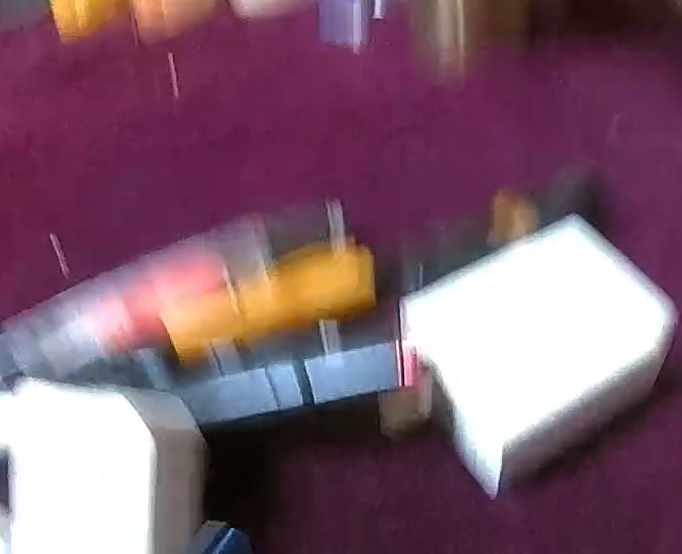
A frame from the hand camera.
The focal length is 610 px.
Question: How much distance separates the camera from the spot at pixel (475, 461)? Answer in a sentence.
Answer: The camera sees the spot at pixel (475, 461) at a depth of 0.147 m.

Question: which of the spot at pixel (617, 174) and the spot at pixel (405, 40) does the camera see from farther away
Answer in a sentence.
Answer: When the spot at pixel (617, 174) and the spot at pixel (405, 40) are compared by camera distance, the farther is the spot at pixel (405, 40).

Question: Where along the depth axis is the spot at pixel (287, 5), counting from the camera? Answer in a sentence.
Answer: Relative to the camera, the spot at pixel (287, 5) sits at a depth of 0.413 m.

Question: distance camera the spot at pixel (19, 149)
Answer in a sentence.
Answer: The photo places the spot at pixel (19, 149) at a depth of 0.357 m.

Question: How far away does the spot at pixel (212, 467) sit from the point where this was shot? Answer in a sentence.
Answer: The spot at pixel (212, 467) appears at a camera distance of 0.169 m.

